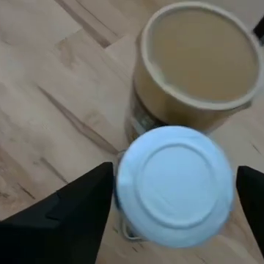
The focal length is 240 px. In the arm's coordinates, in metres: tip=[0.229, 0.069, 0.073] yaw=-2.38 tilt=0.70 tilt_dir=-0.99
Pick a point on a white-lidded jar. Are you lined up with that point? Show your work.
White-lidded jar: pixel (174, 186)
Where the gripper would land, going straight down: (177, 174)
Gap right in the picture ≈ -0.006 m
Gap up in the picture ≈ -0.008 m
Picture right, in the arm's axes = (cos(yaw), sin(yaw)) = (cos(-2.38), sin(-2.38)) = (-0.724, -0.690)
Picture up, in the arm's axes = (-sin(yaw), cos(yaw)) = (0.690, -0.724)
Move = gap right × picture right + gap up × picture up = -0.006 × (-0.724, -0.690) + (-0.008) × (0.690, -0.724) = (-0.001, 0.010) m
New position = tip + move = (0.229, 0.069) + (-0.001, 0.010) = (0.228, 0.079) m
Distance to move = √((-0.001)² + 0.010²) = 0.010 m
Lined up (within 0.02 m)? 0.010 < 0.02, so yes
